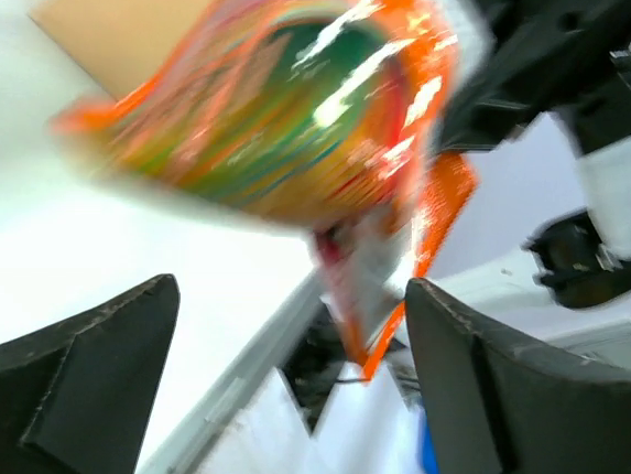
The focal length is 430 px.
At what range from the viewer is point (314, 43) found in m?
0.093

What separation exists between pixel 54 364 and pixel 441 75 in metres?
0.109

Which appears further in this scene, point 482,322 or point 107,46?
point 107,46

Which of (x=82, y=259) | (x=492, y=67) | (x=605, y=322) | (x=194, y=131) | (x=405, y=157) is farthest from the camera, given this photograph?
(x=605, y=322)

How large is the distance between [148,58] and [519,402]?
0.478 m

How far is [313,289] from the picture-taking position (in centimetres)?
72.8

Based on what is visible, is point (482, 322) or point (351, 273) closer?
point (482, 322)

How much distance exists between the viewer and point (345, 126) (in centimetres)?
9.8

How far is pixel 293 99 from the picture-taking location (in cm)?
9.2

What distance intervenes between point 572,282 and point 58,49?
59.2 centimetres

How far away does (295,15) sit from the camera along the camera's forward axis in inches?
3.55

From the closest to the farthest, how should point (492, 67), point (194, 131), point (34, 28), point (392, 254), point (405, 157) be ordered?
point (194, 131), point (405, 157), point (392, 254), point (492, 67), point (34, 28)

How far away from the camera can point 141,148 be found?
85 mm

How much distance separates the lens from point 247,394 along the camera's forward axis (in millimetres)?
493

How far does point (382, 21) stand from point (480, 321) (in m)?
0.074

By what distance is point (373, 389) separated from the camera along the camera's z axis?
0.797 meters

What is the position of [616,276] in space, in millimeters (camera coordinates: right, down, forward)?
(311, 40, 451)

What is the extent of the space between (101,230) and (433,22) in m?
0.371

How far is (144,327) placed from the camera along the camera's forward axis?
120mm

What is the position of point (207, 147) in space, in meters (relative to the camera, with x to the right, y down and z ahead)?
(-0.022, -0.018, 0.087)

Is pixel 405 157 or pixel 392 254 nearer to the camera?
pixel 405 157

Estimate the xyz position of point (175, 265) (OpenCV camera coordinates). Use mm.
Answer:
(-153, 31, 469)

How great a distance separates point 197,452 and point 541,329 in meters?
0.597
